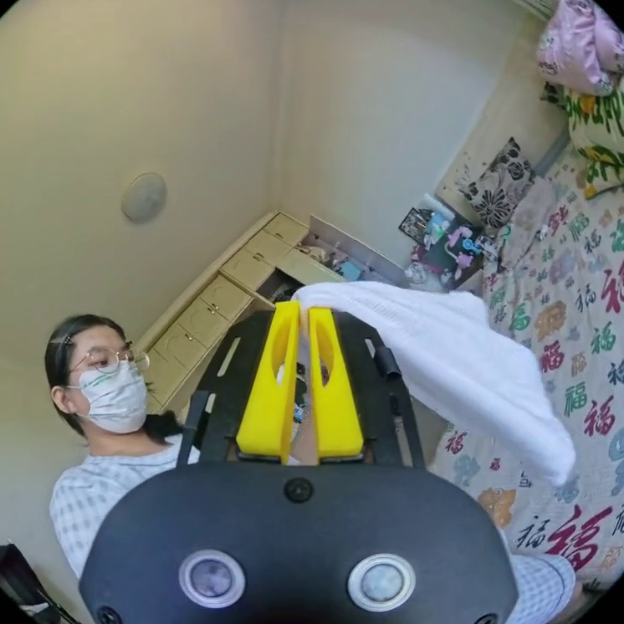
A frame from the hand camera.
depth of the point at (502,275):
1.16m
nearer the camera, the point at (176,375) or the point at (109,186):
the point at (109,186)
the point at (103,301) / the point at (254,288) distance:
1.58m
